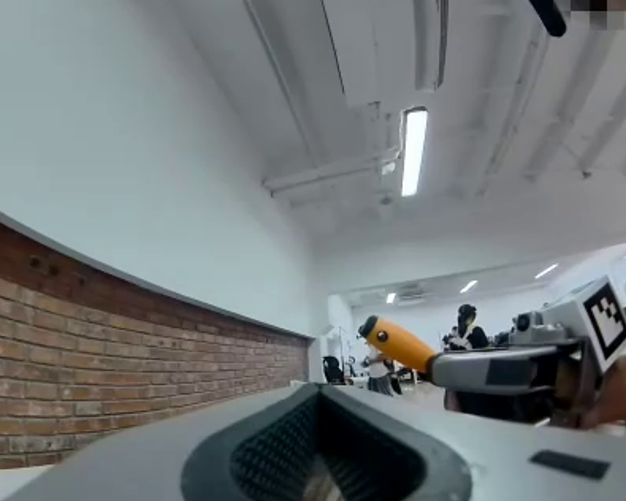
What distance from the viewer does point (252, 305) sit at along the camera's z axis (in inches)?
70.14

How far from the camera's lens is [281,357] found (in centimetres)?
249.0

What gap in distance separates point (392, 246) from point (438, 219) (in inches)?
37.58

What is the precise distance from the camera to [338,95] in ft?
6.974

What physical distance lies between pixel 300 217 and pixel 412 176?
1.682m

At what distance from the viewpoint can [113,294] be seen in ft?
2.737

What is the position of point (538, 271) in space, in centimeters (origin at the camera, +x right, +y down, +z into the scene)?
(474.4, 37.6, 392.2)

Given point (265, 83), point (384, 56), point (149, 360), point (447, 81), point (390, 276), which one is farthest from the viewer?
point (390, 276)

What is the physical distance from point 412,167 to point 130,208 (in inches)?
99.28

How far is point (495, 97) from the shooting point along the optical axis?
2.112 m

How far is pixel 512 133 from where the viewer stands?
2.470 metres

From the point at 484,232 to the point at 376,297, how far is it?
2.448m

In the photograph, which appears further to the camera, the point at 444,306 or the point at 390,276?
the point at 444,306

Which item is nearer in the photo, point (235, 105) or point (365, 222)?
point (235, 105)

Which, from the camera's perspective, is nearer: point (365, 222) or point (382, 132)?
point (382, 132)

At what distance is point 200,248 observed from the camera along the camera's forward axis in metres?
1.291

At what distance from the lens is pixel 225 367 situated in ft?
4.954

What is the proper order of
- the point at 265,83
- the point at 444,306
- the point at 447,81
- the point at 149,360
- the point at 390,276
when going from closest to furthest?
the point at 149,360, the point at 265,83, the point at 447,81, the point at 390,276, the point at 444,306

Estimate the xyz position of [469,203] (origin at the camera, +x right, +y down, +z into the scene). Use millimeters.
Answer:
(2763, -862, 3773)

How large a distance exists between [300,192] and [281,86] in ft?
4.514

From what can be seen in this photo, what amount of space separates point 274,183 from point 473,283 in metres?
4.422

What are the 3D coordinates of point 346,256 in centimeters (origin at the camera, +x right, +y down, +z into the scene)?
(55.0, 8.9, 392.9)

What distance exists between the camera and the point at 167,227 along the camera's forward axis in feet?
3.469
